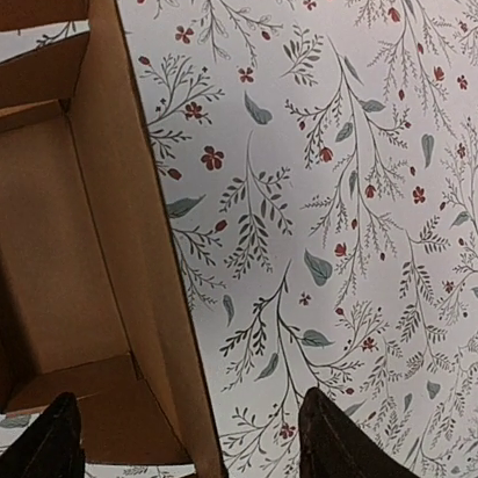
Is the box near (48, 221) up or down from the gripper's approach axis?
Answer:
down
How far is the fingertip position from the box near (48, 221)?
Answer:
about 7.5 inches
